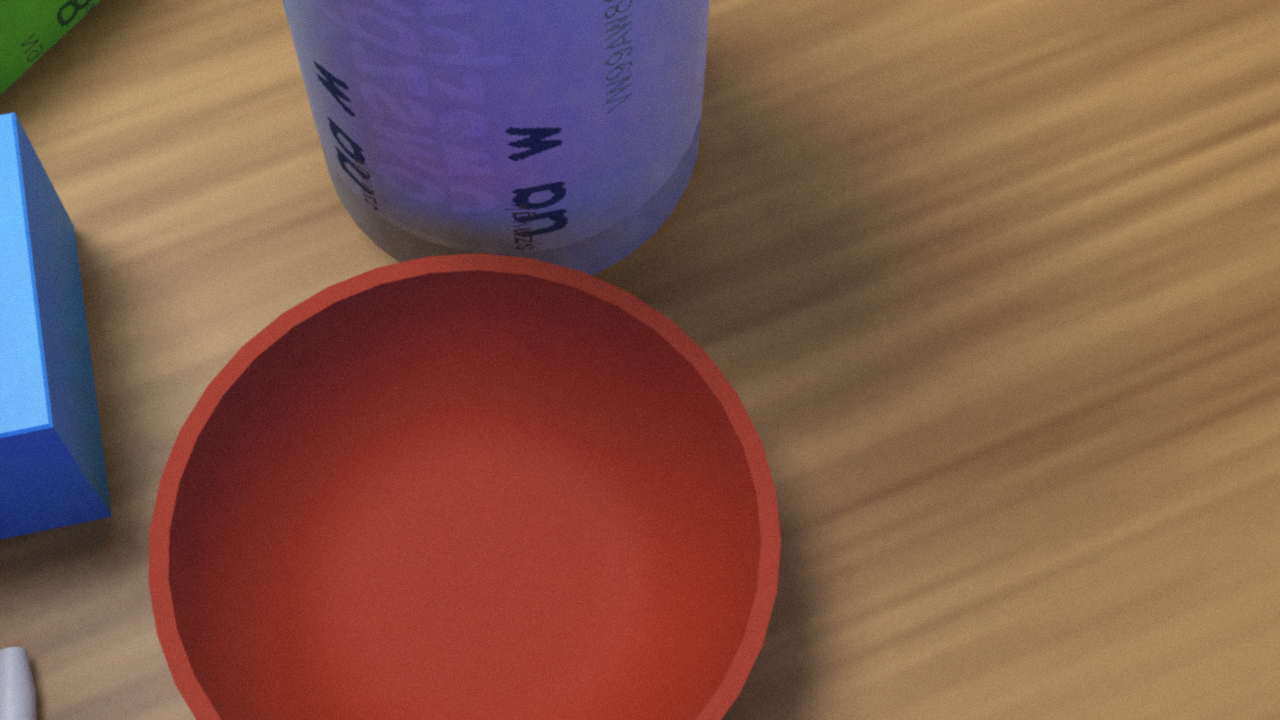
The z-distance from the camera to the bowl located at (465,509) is 345 millimetres.
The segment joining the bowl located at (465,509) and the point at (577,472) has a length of 19 millimetres.
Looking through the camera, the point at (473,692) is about 333 millimetres away.
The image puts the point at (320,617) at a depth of 337 millimetres.
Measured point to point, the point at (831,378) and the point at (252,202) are 107 millimetres apart.
